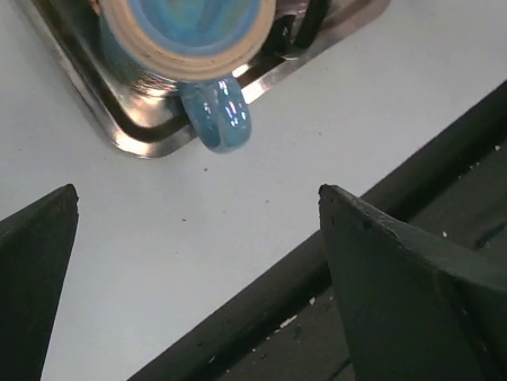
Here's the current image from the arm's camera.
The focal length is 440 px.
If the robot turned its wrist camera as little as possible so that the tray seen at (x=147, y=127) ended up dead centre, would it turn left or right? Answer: left
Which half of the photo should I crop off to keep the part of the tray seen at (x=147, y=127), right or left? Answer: right
